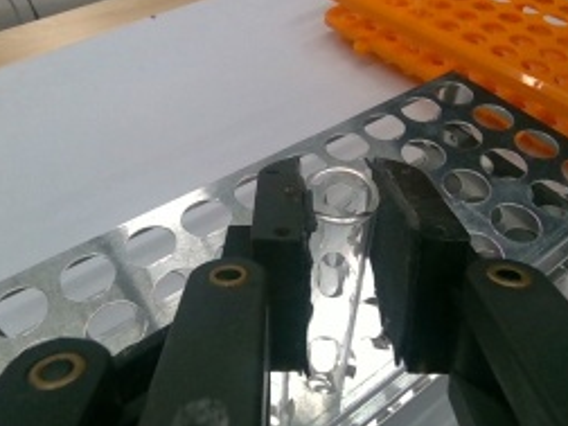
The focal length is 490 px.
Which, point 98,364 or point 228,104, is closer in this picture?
point 98,364

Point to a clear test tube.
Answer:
(339, 251)

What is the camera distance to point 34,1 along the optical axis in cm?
186.4

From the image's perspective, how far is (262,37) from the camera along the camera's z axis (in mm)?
413

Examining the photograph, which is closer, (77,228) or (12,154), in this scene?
(77,228)

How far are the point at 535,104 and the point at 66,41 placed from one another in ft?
1.288

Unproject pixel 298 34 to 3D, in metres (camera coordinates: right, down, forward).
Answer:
(0.013, -0.154, 0.415)

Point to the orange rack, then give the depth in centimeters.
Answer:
(533,30), 33.5 centimeters

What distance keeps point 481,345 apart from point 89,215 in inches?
10.15

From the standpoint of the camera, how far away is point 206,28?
423 mm

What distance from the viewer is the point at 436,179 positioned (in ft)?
0.649

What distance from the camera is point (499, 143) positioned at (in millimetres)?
214

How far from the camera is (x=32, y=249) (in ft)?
0.876

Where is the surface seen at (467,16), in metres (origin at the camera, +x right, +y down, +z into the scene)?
(0.133, -0.142, 0.347)

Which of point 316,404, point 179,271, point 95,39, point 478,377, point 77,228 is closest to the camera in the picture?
point 478,377

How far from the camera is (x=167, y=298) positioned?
0.162 meters

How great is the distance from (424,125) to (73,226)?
0.197 meters

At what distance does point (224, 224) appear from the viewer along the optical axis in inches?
7.21

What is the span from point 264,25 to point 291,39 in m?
0.033
